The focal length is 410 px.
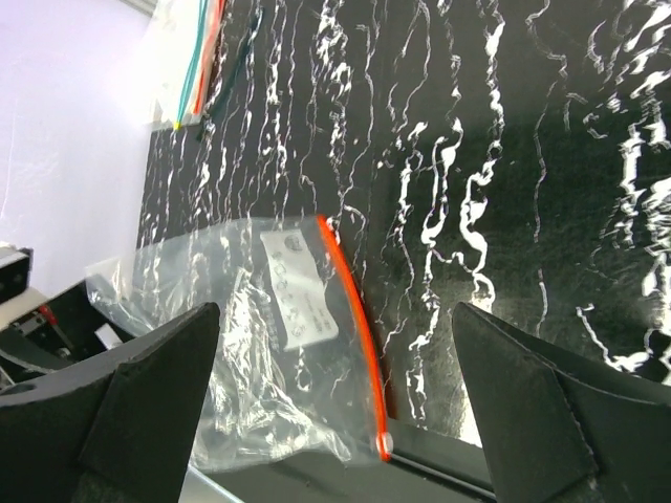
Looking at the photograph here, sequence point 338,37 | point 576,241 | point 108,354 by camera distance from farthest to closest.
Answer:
point 338,37 → point 576,241 → point 108,354

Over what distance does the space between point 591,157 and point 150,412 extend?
0.336m

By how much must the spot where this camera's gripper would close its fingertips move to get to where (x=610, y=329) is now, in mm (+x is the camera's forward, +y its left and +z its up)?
(138, -193, -33)

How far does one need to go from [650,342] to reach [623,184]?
11.1 centimetres

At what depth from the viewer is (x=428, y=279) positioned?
387 mm

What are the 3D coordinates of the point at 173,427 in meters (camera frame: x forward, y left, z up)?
(0.107, 0.044, -0.045)

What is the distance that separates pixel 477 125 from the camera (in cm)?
37.3

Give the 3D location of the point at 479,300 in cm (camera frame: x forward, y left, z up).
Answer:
(35.2, -12.0, -3.8)

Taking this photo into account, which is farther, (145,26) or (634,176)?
(145,26)

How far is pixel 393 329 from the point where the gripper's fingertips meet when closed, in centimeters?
26.9

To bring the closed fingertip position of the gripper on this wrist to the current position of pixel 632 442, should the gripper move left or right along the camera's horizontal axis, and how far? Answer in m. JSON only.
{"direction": "right", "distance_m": 0.044}

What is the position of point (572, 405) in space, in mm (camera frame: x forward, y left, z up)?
(73, -42, -27)

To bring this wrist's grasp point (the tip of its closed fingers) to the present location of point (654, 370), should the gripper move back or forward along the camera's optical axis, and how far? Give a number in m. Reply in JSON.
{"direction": "forward", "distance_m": 0.120}

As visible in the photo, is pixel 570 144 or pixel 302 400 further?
pixel 302 400

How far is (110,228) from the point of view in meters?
0.841

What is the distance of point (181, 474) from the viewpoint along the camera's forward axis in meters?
0.113

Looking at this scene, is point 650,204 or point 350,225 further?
point 350,225

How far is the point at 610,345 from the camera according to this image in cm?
28.6

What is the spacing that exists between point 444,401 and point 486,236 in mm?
151

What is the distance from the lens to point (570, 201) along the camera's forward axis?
0.314 m

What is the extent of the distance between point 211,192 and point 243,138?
0.106m

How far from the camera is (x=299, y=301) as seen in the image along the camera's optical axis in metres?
0.474

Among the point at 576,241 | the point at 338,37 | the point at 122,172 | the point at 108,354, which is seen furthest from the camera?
the point at 122,172

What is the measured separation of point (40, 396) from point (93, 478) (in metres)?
0.020

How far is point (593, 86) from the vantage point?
313mm

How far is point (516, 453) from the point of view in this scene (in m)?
0.096

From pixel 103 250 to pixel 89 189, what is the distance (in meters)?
0.126
